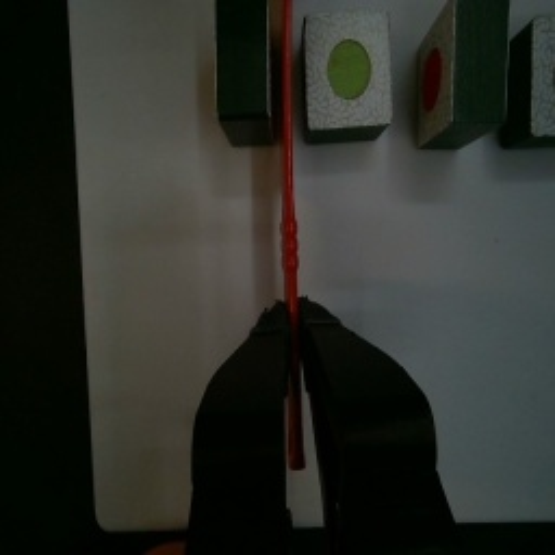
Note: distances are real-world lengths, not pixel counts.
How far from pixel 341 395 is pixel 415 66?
115 mm

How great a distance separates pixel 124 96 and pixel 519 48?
0.159m

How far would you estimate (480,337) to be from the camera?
0.151 m

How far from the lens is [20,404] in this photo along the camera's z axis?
0.155 meters

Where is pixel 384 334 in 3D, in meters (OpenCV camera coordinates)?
(0.047, 0.019, 0.151)

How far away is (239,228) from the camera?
147mm

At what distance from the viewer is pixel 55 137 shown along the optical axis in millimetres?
145

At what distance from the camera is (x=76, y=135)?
14.5cm

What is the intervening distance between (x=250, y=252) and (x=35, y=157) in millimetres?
98

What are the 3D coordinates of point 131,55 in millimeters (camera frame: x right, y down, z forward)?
(-63, -70, 142)

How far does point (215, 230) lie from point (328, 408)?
8.5 centimetres

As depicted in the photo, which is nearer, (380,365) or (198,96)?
(380,365)

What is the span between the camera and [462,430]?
0.155m

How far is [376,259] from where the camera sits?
14.8 centimetres

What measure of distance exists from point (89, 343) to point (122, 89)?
8.5cm

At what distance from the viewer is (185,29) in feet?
0.461

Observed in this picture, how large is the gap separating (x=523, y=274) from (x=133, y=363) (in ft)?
0.580

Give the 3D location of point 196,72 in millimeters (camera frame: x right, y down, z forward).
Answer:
(-35, -65, 142)

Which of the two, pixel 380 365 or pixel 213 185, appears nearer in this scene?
pixel 380 365

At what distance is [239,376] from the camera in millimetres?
87

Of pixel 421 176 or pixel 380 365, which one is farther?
pixel 421 176
